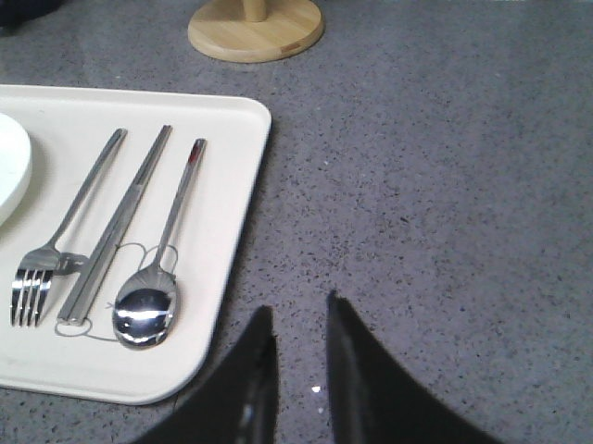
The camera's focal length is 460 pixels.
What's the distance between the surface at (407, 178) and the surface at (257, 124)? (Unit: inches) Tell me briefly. The estimated distance from the surface at (257, 124) to the surface at (407, 178) is 5.3 in.
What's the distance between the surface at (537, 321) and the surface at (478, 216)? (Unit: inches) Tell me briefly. The estimated distance from the surface at (478, 216) to the surface at (537, 321) is 3.2 in.
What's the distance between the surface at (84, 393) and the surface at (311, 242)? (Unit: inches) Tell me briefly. The estimated distance from the surface at (311, 242) to the surface at (84, 393) is 6.2 in.
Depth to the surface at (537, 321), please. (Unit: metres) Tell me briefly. The surface at (537, 321) appears at a camera distance of 0.265 m.
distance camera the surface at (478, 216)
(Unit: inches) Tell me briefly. Relative to the camera, the surface at (478, 216) sits at a depth of 12.6 in.
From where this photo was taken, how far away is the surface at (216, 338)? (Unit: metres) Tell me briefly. From the viewpoint of this photo, the surface at (216, 338) is 0.265 m away.
